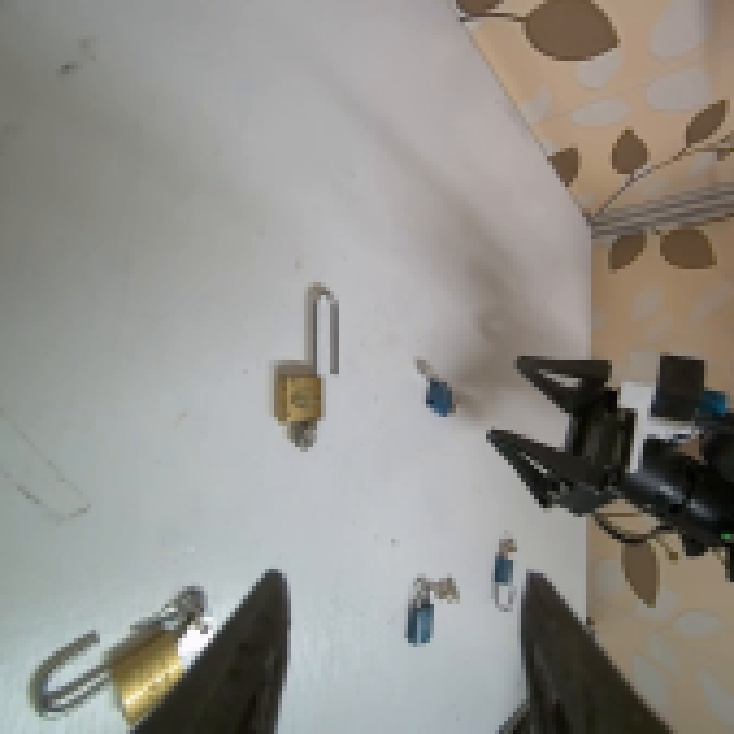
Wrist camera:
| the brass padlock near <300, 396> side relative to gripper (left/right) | Left. |
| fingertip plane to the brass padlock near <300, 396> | 15.1 cm. |
